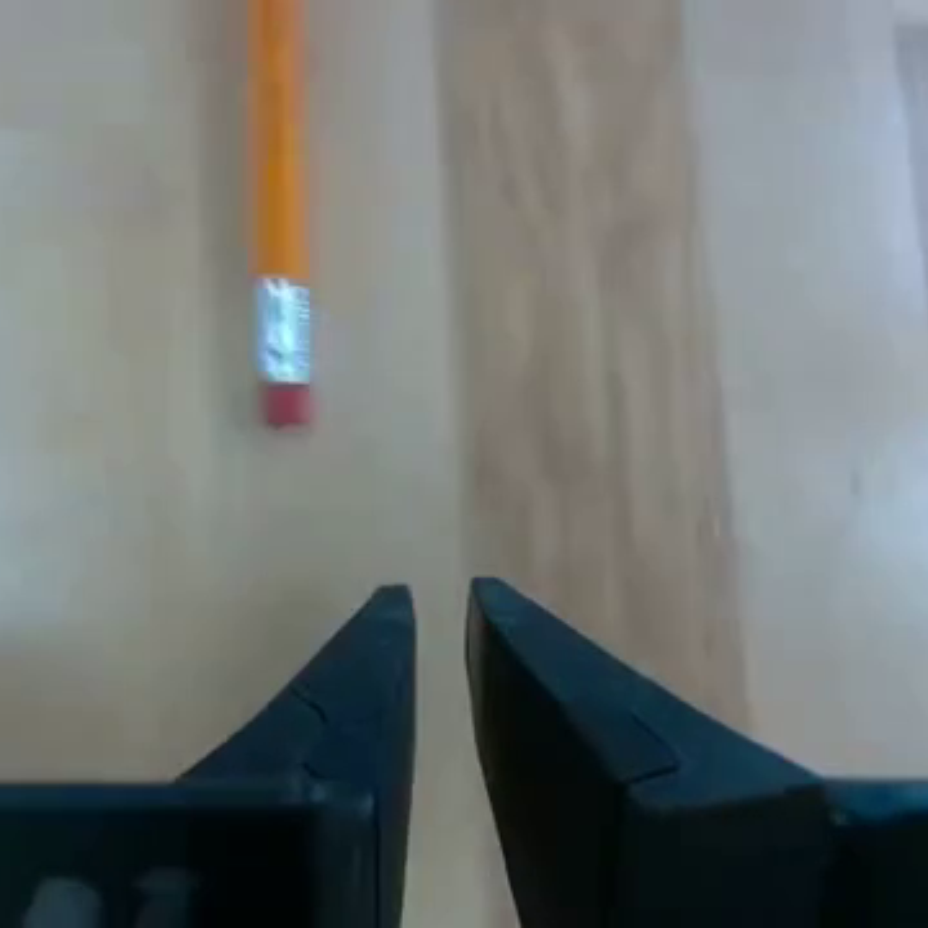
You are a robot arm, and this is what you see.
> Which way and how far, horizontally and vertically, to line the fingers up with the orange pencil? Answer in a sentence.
In its own frame, the gripper should go toward the orange pencil by 22 mm to the left and 25 mm up.
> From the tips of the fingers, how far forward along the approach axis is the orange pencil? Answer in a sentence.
Along where the gripper points, the separation between its tips and the orange pencil is 26 mm.
